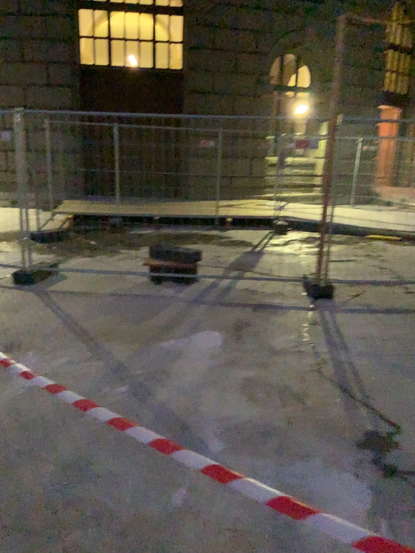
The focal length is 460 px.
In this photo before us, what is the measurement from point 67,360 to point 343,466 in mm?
2042

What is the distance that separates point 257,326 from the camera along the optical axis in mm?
4250

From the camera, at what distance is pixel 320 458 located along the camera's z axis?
2.38 meters

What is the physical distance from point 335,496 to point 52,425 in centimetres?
155

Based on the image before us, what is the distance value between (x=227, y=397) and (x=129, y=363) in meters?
0.83

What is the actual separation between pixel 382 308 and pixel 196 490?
3288mm

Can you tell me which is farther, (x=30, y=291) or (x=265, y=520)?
(x=30, y=291)

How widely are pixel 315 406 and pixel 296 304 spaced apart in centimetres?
203

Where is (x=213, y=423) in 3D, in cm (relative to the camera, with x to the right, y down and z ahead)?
(4, 89, 267)

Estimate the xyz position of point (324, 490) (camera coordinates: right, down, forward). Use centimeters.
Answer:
(55, 103, 214)

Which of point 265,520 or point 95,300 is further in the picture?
point 95,300

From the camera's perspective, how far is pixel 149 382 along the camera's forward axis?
10.3 ft

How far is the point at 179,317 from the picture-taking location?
4.42m

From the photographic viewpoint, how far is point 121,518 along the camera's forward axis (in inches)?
76.4

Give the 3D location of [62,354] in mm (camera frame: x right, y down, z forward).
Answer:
(-1091, 636, 3482)

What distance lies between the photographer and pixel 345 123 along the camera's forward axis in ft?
15.9

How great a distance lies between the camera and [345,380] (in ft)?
10.7

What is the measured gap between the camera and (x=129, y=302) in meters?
4.77

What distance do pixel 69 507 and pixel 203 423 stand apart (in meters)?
0.90

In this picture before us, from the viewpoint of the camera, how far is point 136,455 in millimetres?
2391
